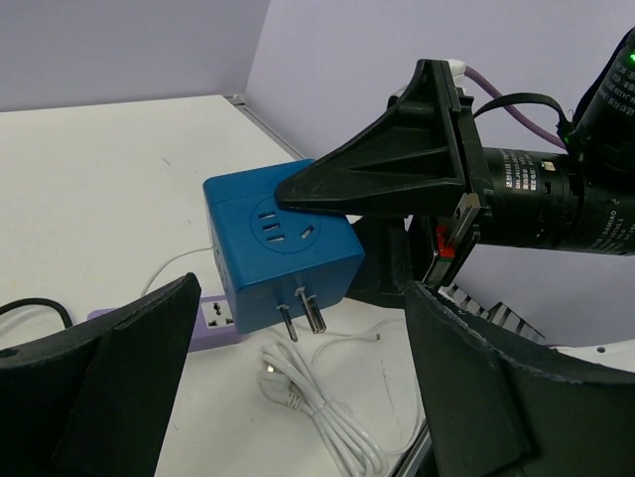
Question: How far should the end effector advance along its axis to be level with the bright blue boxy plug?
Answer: 1.8 centimetres

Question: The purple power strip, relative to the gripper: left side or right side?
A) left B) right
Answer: A

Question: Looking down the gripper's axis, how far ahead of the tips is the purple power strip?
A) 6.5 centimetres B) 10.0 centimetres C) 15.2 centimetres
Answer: B

